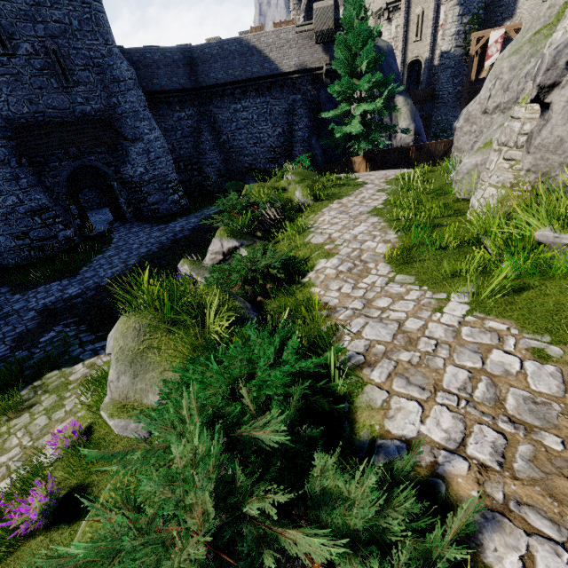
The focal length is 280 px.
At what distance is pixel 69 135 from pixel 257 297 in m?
18.2

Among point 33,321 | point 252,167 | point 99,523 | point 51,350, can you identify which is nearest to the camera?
point 99,523

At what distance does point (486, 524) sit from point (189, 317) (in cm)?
401

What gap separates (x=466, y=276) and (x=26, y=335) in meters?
12.5

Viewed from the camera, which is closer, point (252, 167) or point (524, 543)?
point (524, 543)

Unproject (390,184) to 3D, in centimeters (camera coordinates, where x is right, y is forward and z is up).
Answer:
(427, 1134, 399)

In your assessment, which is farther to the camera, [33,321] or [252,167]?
[252,167]

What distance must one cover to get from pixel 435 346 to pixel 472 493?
5.43 feet

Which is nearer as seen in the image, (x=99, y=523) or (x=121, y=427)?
(x=99, y=523)

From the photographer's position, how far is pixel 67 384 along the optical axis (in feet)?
22.9

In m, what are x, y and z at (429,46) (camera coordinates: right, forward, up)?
(15.53, 30.20, 25.25)

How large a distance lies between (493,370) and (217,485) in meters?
2.94

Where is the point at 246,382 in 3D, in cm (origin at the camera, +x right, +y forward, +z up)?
(-41, 311, -108)

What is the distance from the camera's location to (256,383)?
2.95m

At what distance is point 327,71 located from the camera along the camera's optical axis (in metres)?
20.9

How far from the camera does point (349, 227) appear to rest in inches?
300

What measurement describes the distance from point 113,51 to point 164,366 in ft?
73.2

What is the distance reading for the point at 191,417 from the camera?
7.01 ft

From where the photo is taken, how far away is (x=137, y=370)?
420cm

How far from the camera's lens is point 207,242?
15148 millimetres

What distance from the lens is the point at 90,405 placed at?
6.16 metres

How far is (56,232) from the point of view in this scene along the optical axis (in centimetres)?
1667

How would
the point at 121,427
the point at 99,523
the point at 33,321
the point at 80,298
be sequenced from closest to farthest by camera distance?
the point at 99,523
the point at 121,427
the point at 33,321
the point at 80,298
